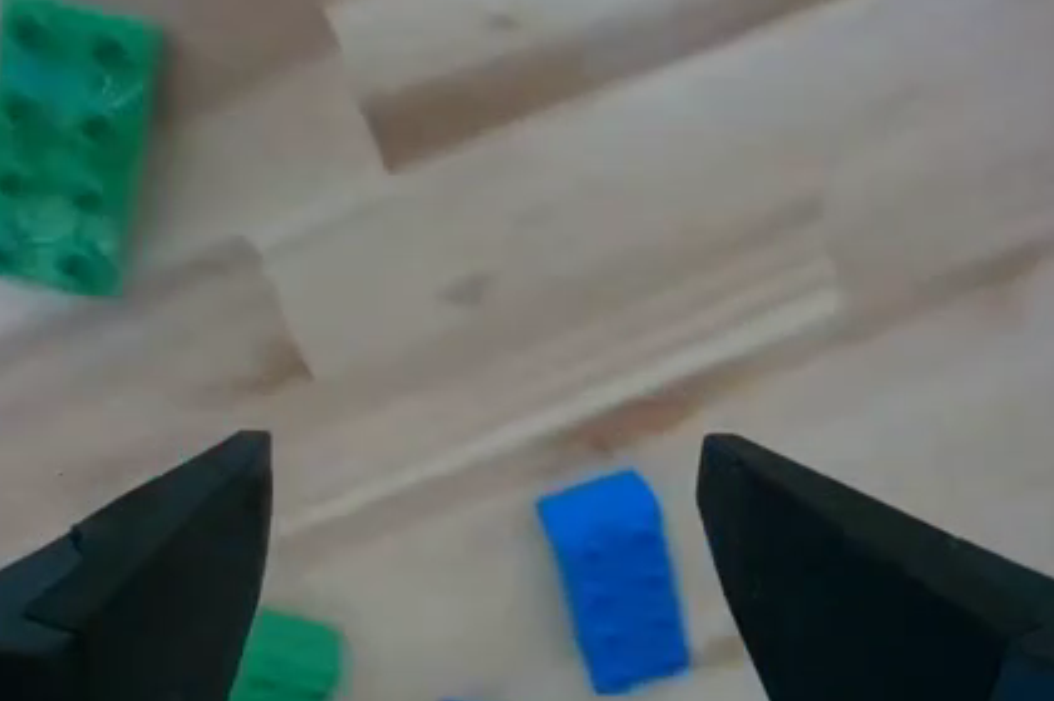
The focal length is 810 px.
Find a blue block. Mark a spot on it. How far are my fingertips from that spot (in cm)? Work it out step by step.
Where the fingertips would meet: at (503, 474), depth ≈ 11.0 cm
Blue block: at (604, 514), depth ≈ 23.5 cm
Ahead = object depth - fingertip depth = 23.5 - 11.0 = 12.5 cm
Right of the fingertips ≈ 4.1 cm
Down from the fingertips ≈ 3.4 cm
Straight-line distance = √(ahead² + right² + down²) = √(12.5² + 4.1² + 3.4²) = 13.6 cm
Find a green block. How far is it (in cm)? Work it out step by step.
Location: (76, 53)
Edges: (39, 284), (85, 8)
Size in pixels = √((85 - 39)² + (284 - 8)²) = 280 px
Real size ≈ 6.3 cm
Depth = focal length × real size / size in pixels = 810 × 6.3 / 280 = 18.2 cm
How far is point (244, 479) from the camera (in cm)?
9.0
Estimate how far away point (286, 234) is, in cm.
21.2
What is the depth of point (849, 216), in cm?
23.1
